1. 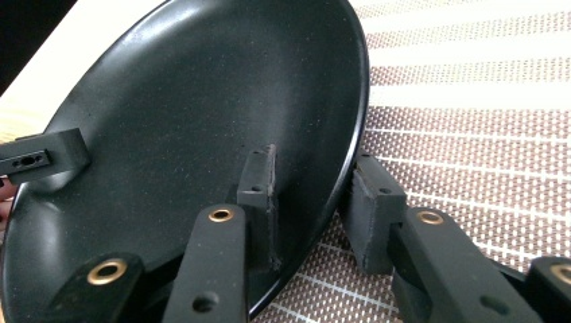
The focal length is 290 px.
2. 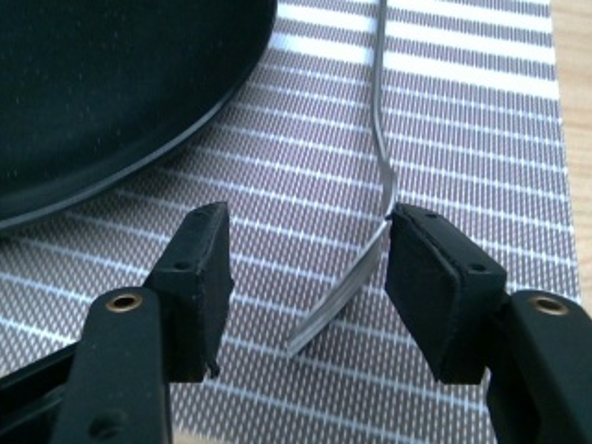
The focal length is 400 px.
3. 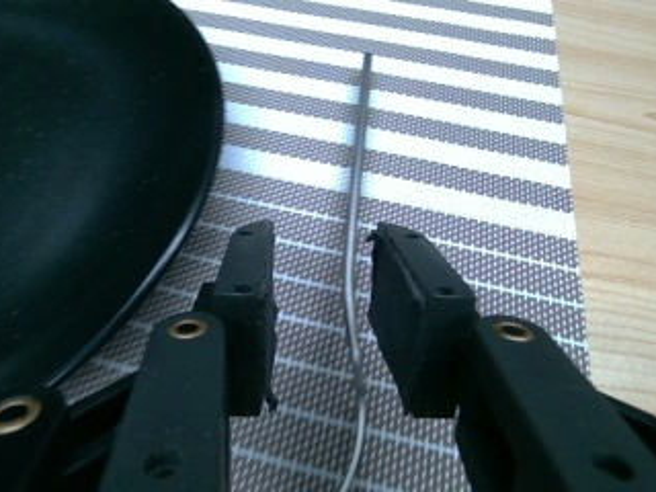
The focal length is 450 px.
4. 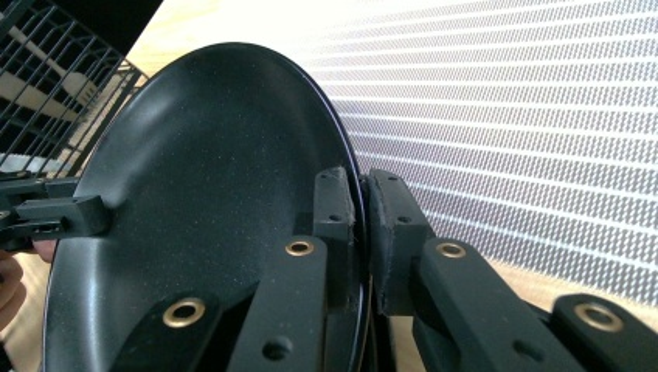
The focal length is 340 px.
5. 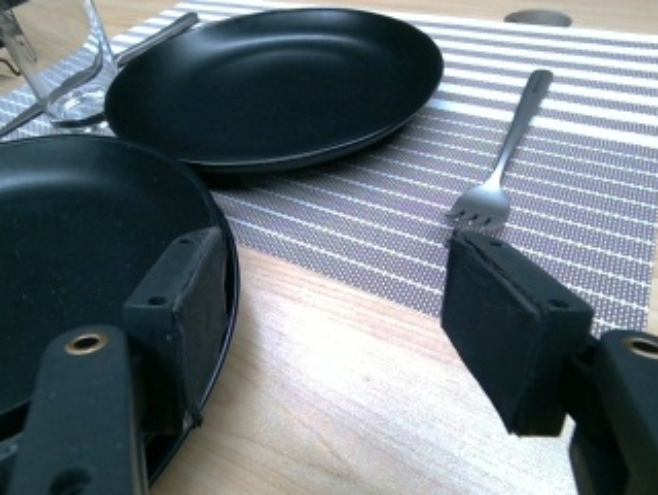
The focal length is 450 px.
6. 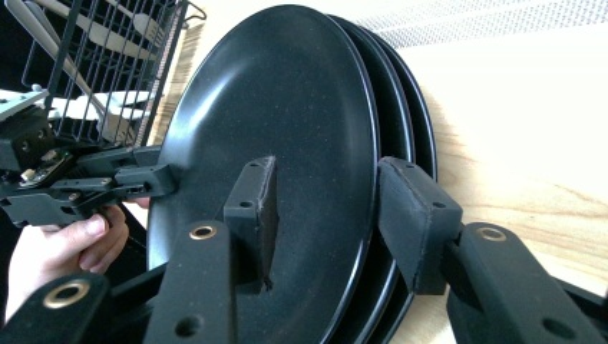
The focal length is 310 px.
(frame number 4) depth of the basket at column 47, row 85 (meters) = 0.334
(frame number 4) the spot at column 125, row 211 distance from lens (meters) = 0.218
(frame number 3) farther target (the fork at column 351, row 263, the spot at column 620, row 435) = fork at column 351, row 263
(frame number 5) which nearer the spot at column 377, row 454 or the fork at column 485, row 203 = spot at column 377, row 454
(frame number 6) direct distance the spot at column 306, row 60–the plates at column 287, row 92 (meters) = 0.023
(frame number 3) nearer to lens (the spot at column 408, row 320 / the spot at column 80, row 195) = spot at column 408, row 320
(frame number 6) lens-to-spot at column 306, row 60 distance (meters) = 0.173
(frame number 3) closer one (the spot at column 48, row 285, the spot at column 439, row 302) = spot at column 439, row 302
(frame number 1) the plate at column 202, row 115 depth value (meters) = 0.160
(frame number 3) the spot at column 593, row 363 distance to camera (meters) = 0.131
